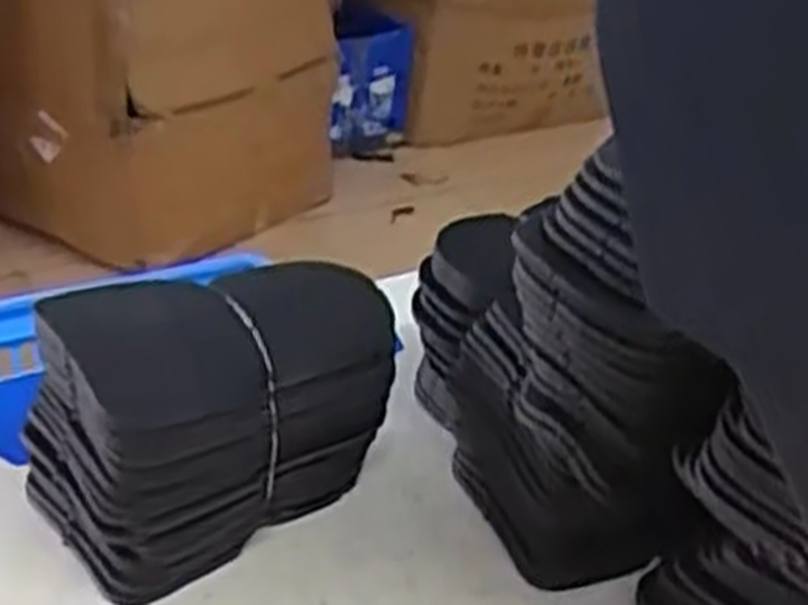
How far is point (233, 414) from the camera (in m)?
0.507
